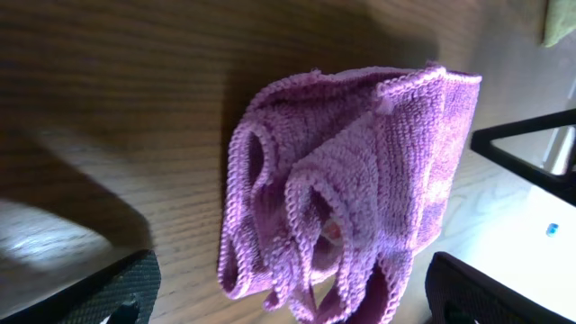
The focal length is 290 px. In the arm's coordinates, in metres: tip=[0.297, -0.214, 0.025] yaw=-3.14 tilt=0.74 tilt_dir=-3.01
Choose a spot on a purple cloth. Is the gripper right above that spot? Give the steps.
Purple cloth: pixel (346, 144)
Where the gripper would land: (286, 265)
Error right in the image ≈ 0.024 m
Error up in the image ≈ 0.038 m
Image right, in the arm's axes = (cos(yaw), sin(yaw)) = (cos(-3.14), sin(-3.14)) = (-1.000, -0.002)
Image up, in the arm's axes = (-sin(yaw), cos(yaw)) = (0.002, -1.000)
Move = error right * image right + error up * image up = 0.024 * (-1.000, -0.002) + 0.038 * (0.002, -1.000) = (-0.024, -0.038) m
Goal = tip + move = (0.297, -0.214) + (-0.024, -0.038) = (0.273, -0.252) m
Distance to move = sqrt((-0.024)^2 + (-0.038)^2) = 0.045 m
Lined up (within 0.02 m)? 0.045 >= 0.02, so no
